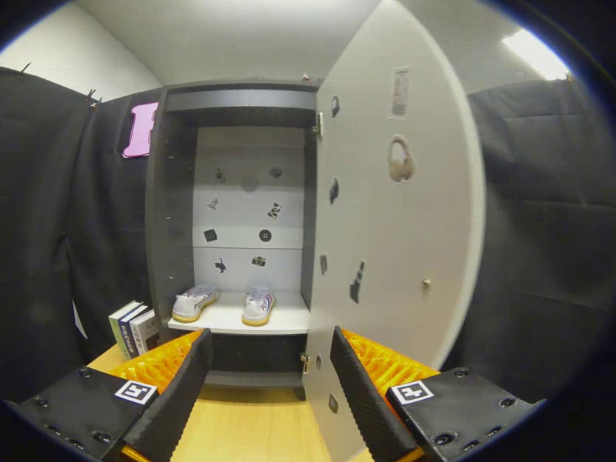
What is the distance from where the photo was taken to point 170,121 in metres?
0.457

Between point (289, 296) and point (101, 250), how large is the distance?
0.793 meters

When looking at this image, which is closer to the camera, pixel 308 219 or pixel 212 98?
pixel 212 98

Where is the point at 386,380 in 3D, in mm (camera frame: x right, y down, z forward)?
(37, 73, 83)

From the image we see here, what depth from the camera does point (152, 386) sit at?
0.057m

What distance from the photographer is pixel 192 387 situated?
84mm

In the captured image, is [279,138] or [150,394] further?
[279,138]

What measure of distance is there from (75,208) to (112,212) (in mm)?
182

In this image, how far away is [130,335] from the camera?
49.8 centimetres

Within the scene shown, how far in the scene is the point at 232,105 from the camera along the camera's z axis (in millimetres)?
482

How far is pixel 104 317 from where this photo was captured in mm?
727

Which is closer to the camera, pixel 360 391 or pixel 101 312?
pixel 360 391

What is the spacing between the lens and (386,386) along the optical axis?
7.8cm

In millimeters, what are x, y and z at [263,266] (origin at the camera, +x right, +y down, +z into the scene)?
(-137, 127, 747)

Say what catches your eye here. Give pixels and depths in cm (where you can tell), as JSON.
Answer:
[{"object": "wooden desk", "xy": [249, 434]}, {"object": "small knob", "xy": [426, 283]}, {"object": "shoe cabinet", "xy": [242, 205], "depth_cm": 72.0}]

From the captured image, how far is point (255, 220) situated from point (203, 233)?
6.78 inches

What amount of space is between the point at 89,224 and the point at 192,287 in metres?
0.603

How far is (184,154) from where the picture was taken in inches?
22.73
